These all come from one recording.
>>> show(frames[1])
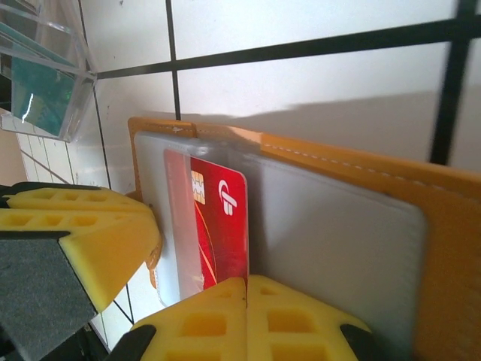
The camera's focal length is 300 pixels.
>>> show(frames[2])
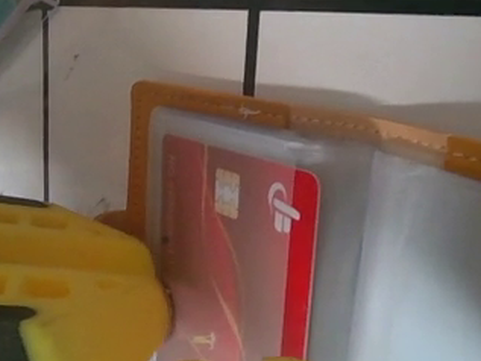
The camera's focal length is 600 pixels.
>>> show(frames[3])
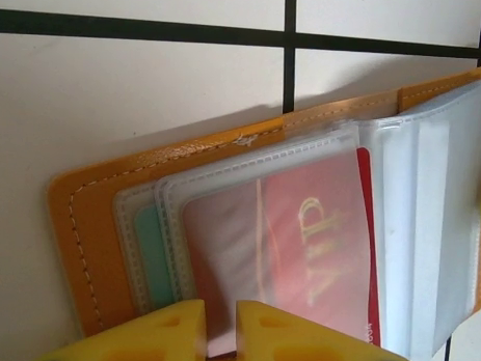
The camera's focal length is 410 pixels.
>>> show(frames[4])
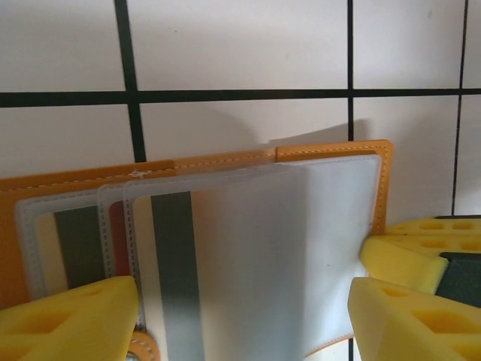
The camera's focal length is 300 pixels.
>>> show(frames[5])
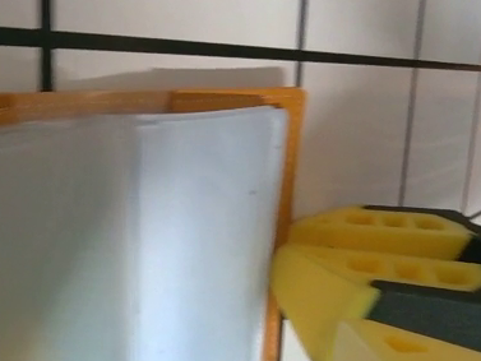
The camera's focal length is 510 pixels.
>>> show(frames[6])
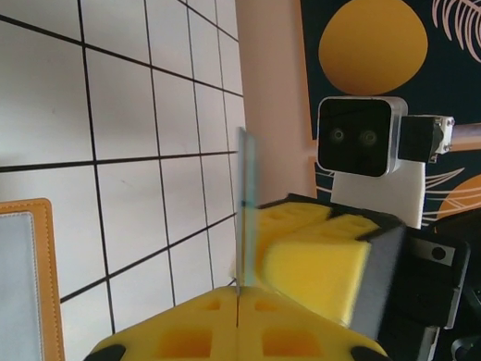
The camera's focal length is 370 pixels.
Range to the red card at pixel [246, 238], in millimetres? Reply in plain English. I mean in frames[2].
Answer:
From where the picture was taken, the red card at pixel [246, 238] is about 137 mm away.
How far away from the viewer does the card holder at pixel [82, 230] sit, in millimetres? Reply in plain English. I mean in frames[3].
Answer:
The camera sees the card holder at pixel [82, 230] at a depth of 79 mm.
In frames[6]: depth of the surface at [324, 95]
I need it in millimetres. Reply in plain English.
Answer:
The depth at the surface at [324, 95] is 672 mm.
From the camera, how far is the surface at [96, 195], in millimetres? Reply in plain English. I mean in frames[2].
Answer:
The z-distance from the camera to the surface at [96, 195] is 203 mm.
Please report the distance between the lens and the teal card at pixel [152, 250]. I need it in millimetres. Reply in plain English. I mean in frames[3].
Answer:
The depth of the teal card at pixel [152, 250] is 86 mm.
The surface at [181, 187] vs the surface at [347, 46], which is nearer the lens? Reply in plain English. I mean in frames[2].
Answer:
In the comparison between the surface at [181, 187] and the surface at [347, 46], the closer to the camera is the surface at [347, 46].
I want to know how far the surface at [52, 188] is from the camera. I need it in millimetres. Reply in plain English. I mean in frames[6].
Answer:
The surface at [52, 188] lies at roughly 265 mm from the camera.
